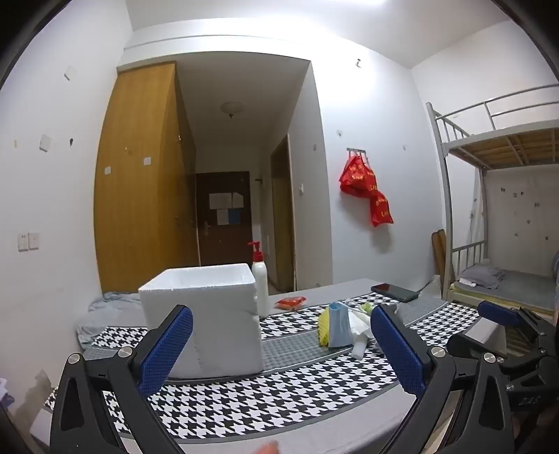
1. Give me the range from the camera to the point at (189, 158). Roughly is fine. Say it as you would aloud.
Two hundred eighty-nine centimetres
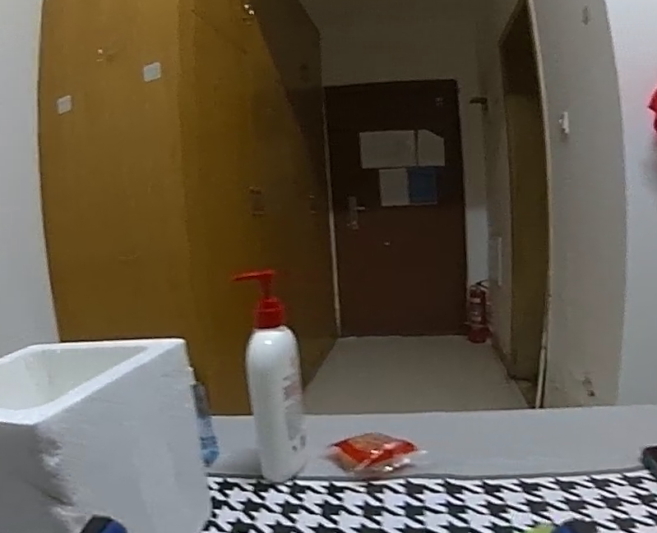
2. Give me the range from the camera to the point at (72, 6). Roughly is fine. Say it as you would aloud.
One hundred fifty-two centimetres
